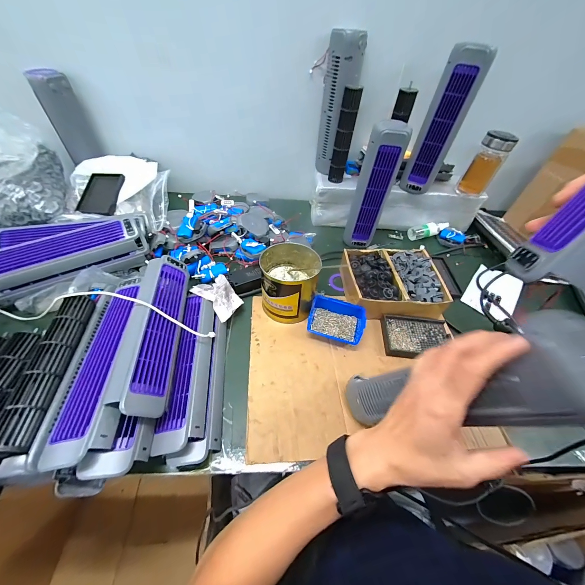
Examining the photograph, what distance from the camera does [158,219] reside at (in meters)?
0.658

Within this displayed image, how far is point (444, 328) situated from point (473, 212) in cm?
46.0

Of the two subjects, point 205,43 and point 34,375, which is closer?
point 34,375

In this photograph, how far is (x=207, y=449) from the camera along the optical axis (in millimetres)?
362

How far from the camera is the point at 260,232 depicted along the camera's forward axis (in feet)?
2.138

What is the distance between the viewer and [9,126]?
586 millimetres

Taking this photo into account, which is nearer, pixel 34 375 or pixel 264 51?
pixel 34 375

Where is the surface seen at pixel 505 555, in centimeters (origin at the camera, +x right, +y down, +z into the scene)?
(40.5, 50.0, 47.7)

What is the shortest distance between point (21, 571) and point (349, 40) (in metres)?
1.460

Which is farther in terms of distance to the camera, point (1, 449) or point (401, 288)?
point (401, 288)

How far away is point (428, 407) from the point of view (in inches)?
8.15

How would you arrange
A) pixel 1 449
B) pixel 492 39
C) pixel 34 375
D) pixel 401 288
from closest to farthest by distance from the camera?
pixel 1 449
pixel 34 375
pixel 401 288
pixel 492 39

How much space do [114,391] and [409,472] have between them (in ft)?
1.180

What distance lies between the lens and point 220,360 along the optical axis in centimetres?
46.1

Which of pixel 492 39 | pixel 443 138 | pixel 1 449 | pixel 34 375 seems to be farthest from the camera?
pixel 492 39

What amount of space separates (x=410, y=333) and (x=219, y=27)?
1.042 meters

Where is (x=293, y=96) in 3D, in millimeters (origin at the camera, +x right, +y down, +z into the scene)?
(3, -626, 801)

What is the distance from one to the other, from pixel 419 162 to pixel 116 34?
1405mm

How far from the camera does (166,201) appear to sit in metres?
0.663

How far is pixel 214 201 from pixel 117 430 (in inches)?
26.50

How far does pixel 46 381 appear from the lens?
1.125 ft

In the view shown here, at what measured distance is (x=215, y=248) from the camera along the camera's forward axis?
65.1 cm

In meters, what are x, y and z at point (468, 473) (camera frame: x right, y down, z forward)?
(0.143, 0.146, 0.204)
